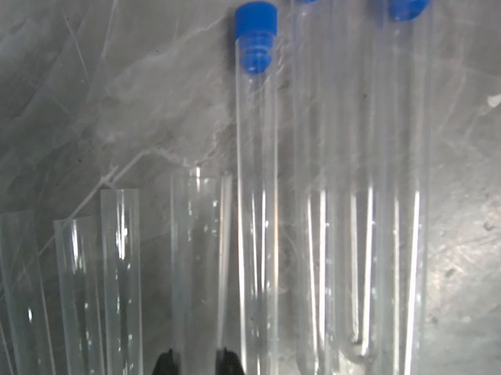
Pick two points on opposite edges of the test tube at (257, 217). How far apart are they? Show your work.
True span ≈ 1.6 cm
Edges: (238, 218), (277, 217)
Span in pixels = √((277 - 238)² + (218 - 217)²) = 39 px
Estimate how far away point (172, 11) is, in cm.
13.0
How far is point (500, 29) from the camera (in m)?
0.108
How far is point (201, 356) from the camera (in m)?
0.131
